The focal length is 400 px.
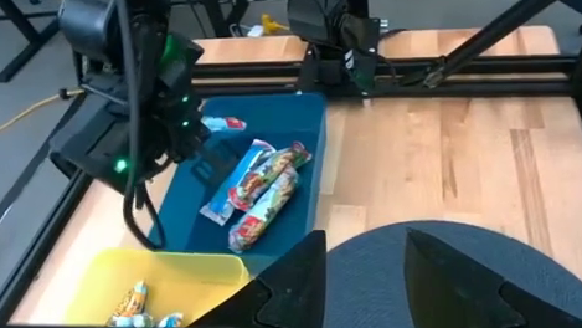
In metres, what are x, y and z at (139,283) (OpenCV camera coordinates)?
(-0.181, 0.144, 0.487)

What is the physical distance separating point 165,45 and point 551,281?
446mm

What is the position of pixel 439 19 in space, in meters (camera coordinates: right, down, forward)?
(0.811, -0.786, 2.156)

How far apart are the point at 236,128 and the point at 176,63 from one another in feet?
0.901

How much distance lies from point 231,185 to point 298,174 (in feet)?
0.298

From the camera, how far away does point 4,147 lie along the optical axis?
2215 mm

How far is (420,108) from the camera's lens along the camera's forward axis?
2.002ft

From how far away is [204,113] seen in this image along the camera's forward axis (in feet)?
2.125

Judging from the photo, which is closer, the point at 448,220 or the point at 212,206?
the point at 448,220

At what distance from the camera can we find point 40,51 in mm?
2855

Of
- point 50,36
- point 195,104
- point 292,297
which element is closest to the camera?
point 292,297

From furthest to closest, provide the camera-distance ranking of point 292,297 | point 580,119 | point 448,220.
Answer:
point 580,119 > point 448,220 > point 292,297

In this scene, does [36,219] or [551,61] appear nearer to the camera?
[551,61]

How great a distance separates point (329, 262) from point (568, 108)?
0.412m

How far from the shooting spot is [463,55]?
0.553 metres

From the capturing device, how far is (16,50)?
292.0 centimetres

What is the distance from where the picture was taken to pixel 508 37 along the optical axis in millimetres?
669

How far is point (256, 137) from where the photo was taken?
25.13 inches

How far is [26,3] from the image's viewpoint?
11.420ft

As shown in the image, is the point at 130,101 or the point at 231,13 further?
the point at 231,13

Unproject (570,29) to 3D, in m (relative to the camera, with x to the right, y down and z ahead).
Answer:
(1.245, -0.601, 1.720)

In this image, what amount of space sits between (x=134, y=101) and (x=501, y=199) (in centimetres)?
42.7

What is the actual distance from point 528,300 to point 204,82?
73.0 centimetres
